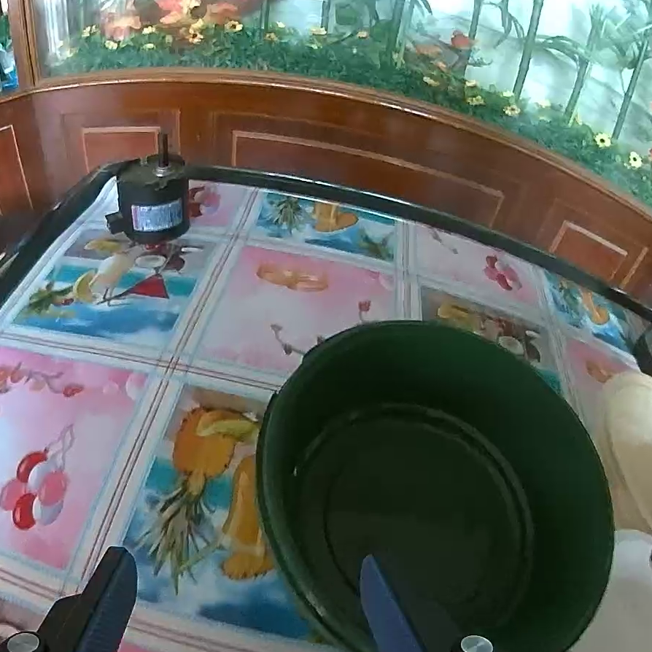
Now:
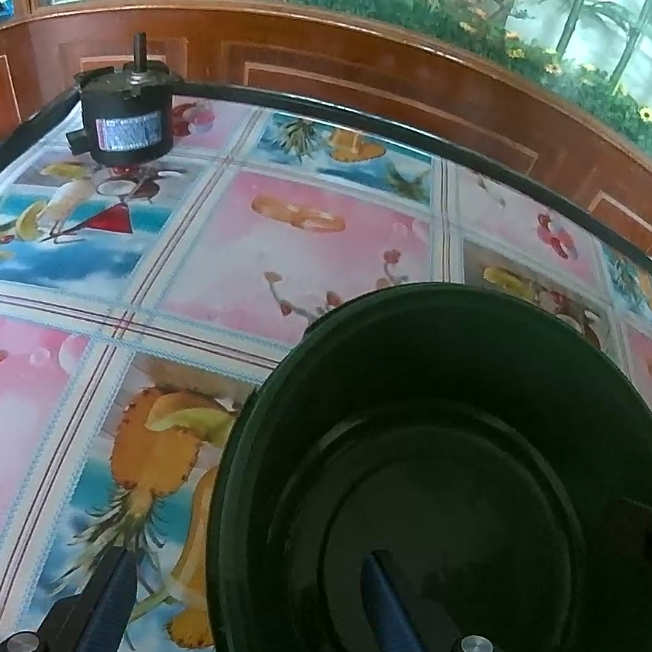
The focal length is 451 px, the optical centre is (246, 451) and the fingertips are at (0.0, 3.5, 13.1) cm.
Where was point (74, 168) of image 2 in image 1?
[113, 244]
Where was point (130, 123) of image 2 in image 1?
[159, 209]
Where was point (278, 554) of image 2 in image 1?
[294, 516]
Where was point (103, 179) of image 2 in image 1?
[139, 254]
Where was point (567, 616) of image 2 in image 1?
[518, 563]
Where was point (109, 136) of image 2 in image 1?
[142, 219]
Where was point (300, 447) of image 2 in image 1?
[303, 441]
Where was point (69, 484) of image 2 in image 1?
[143, 474]
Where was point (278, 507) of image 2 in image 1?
[290, 484]
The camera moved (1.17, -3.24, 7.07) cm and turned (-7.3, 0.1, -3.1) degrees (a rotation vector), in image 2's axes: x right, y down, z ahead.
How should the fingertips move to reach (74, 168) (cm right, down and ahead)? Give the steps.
In image 1: (113, 244)
Lens distortion: too large to triangulate
Depth ~ 23.5 cm
Right of the camera ~ -11.2 cm
Down from the camera ~ -18.4 cm
Offset = (right, down, depth) - fingertips = (-11.2, -18.4, 23.5) - (0.0, 3.5, 13.1) = (-11.2, -21.9, 10.4) cm
Between the fingers? no
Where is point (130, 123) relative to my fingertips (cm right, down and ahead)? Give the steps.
In image 1: (159, 209)
Lens distortion: too large to triangulate
Depth ~ 20.8 cm
Right of the camera ~ -6.9 cm
Down from the camera ~ -19.3 cm
Offset = (right, down, depth) - fingertips = (-6.9, -19.3, 20.8) - (0.0, 3.5, 13.1) = (-6.9, -22.8, 7.7) cm
Between the fingers? no
